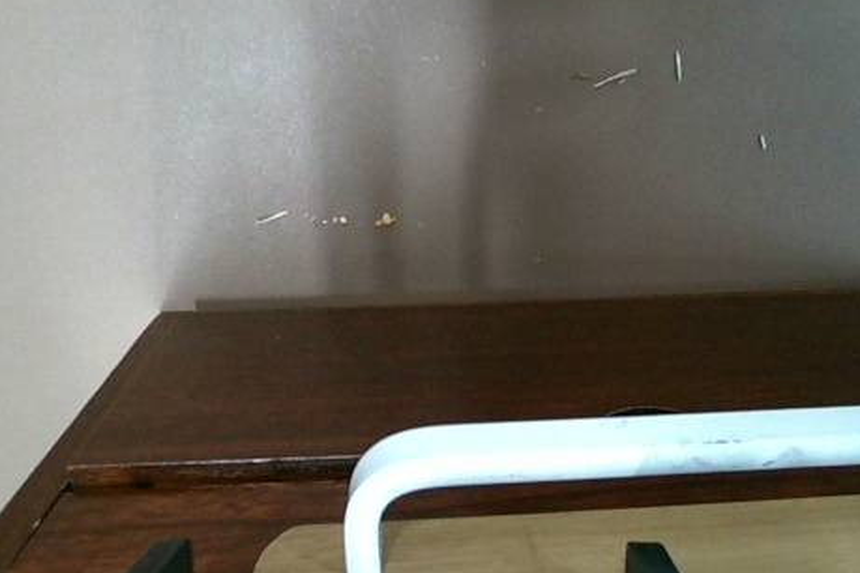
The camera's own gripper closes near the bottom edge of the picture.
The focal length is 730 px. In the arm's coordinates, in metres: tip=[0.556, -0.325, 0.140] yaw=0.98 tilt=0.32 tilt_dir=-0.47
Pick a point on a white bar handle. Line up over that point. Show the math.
White bar handle: pixel (673, 452)
Spot straight below the gripper: (407, 561)
Gap right in the picture: about 0.055 m
Gap up in the picture: about 0.032 m
Picture right, in the arm's axes = (cos(yaw), sin(yaw)) = (cos(0.98), sin(0.98)) = (0.557, 0.830)
Picture up, in the arm's axes = (-sin(yaw), cos(yaw)) = (-0.830, 0.557)
Move = gap right * picture right + gap up * picture up = 0.055 * (0.557, 0.830) + 0.032 * (-0.830, 0.557) = (0.004, 0.063) m
Goal = tip + move = (0.556, -0.325) + (0.004, 0.063) = (0.560, -0.262) m
Distance to move = sqrt(0.004^2 + 0.063^2) = 0.063 m
Lined up before the move (within 0.02 m)? 0.063 >= 0.02, so no
